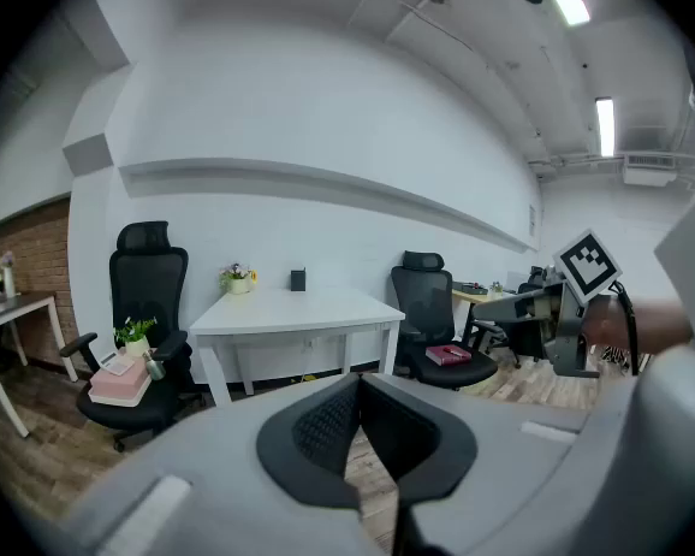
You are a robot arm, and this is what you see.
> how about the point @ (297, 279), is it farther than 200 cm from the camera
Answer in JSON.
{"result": false}
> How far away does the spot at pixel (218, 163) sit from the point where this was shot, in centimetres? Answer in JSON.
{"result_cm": 79.2}
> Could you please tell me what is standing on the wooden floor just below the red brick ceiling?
The ceiling is white, not red brick.
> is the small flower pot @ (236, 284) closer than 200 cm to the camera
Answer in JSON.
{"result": true}
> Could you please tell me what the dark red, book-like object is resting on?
The seat of a black office chair.
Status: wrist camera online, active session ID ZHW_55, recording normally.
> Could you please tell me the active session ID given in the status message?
ZHW_55
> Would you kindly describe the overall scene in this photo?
This is a bright indoor office with pale walls, ceiling lights and a wood-look floor. Office furniture, including desks and chairs, is arranged along the wall, with a few small items placed around. A gripper fills the foreground, and another device with a black-and-white square marker is at the right.
